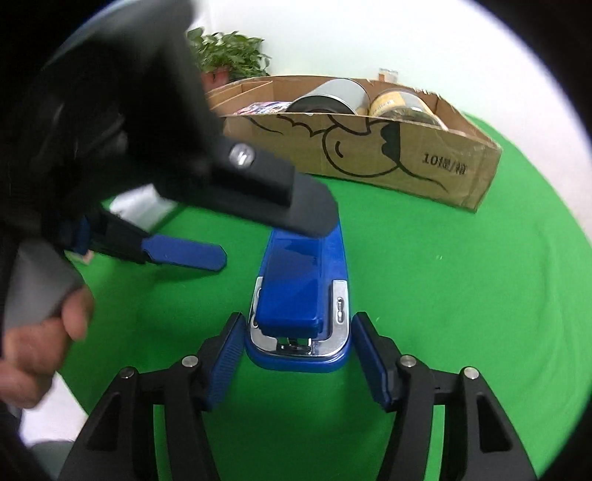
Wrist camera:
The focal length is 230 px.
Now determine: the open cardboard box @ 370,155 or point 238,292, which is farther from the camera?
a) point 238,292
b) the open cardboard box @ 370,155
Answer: b)
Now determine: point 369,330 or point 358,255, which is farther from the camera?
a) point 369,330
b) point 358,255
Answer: b)
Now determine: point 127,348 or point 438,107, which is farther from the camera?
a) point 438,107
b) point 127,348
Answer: a)
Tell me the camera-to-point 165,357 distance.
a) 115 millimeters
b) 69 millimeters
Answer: a)
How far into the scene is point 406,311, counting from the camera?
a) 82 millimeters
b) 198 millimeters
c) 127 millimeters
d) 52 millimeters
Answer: c)
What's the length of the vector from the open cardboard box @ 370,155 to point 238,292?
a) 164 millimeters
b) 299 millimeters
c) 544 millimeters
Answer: a)
